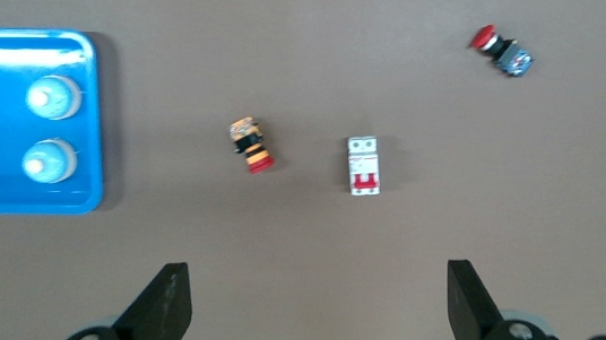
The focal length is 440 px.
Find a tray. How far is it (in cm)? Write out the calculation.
Location: (19, 57)
Edge pixels: (42, 29), (42, 212)
Apparent size = 212 - 29 = 183 px
Physical size: about 26.3 cm
Depth = focal length * physical size / apparent size = 440 * 26.3 / 183 = 63.2 cm
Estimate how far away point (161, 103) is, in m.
0.63
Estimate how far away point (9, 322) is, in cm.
68.0
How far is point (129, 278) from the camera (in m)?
0.67
